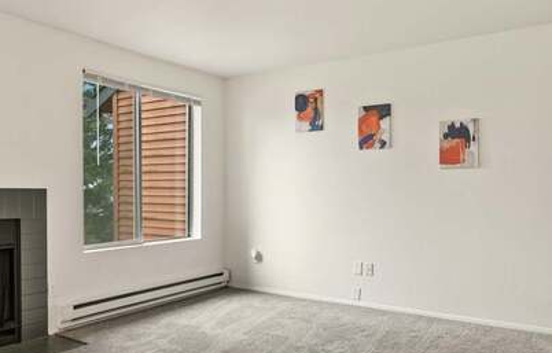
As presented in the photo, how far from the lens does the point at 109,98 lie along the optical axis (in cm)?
460

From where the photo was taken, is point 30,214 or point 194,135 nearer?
point 30,214

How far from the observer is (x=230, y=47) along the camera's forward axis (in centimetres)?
471

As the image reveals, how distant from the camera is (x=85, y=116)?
4.34 metres

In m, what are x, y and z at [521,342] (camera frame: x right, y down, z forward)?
(1.84, 1.26, 3.99)

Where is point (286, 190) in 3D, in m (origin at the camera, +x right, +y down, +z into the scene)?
(0.10, 0.15, 5.59)

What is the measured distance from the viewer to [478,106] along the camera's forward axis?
4.58 metres

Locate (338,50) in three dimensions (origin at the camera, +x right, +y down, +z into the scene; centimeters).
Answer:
(58, -119, 492)

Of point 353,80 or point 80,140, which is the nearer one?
point 80,140

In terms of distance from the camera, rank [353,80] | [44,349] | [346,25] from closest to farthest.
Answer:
1. [44,349]
2. [346,25]
3. [353,80]

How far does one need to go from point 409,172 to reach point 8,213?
349 cm

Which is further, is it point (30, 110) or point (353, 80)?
point (353, 80)

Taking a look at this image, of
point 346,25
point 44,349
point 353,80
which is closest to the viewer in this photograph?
point 44,349

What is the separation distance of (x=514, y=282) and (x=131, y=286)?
11.0 ft

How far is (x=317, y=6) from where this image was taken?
3731 millimetres

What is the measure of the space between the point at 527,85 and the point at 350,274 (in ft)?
7.51

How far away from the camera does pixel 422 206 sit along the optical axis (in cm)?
482

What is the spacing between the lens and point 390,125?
4974 mm

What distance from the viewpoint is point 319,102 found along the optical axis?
5.37 meters

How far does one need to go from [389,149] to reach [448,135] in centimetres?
54

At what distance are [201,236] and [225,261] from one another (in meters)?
0.56

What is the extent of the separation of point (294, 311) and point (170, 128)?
233cm

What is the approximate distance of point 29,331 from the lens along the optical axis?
145 inches
